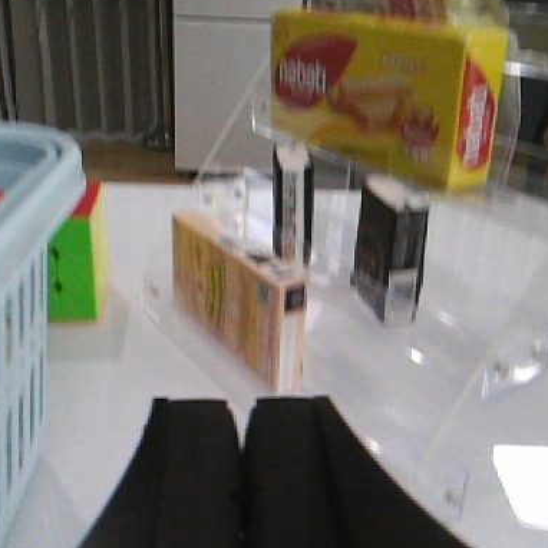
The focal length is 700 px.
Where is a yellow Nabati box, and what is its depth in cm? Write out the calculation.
Pixel: (395, 93)
Edges: (378, 169), (391, 19)
Size in pixels = √((391 − 378)² + (169 − 19)²) = 151 px
Real size ≈ 9.7 cm
Distance from the camera = focal length × real size / size in pixels = 700 × 9.7 / 151 = 45.0 cm
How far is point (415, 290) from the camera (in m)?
0.428
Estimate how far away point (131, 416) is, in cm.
47.4
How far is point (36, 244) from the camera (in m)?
0.289
